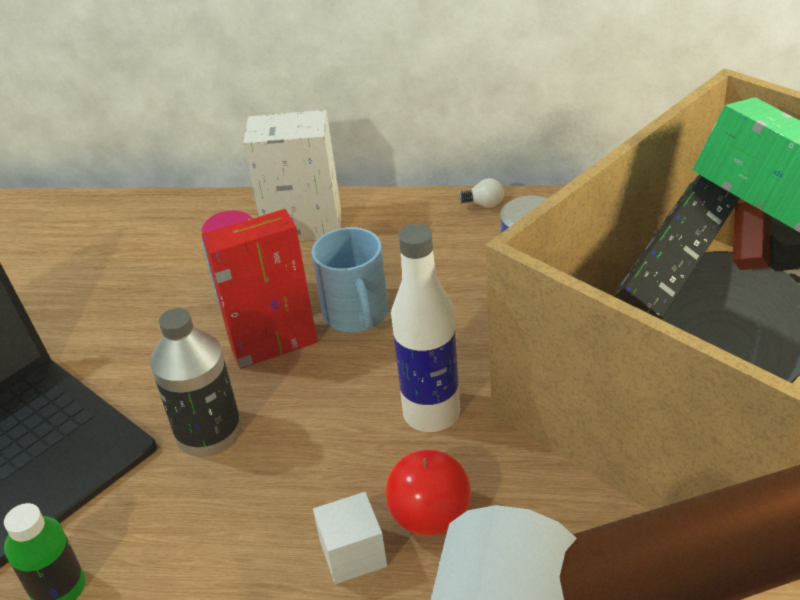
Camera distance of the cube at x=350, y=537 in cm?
89.6

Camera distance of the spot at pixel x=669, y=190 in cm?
112.0

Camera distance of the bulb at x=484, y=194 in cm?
131.0

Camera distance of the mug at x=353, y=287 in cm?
113.0

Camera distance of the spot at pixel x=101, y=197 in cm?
143.0

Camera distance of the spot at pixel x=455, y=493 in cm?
91.2

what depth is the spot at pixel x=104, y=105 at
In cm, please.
141.3

